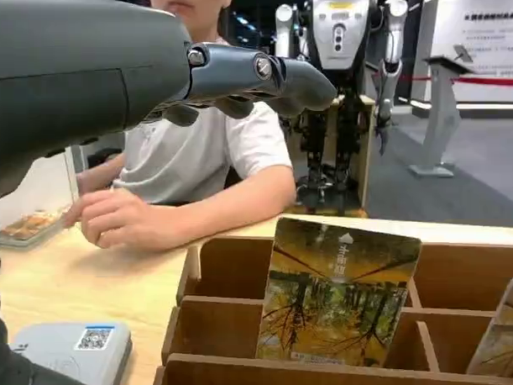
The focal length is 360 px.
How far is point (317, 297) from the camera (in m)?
0.143
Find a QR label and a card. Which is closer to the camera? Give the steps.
QR label: pixel (93, 341), depth ≈ 25.6 cm
Card: pixel (341, 274), depth ≈ 13.9 cm
Depths: 13.9 < 25.6
Answer: card
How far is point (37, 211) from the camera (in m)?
0.530
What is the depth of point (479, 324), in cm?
14.2
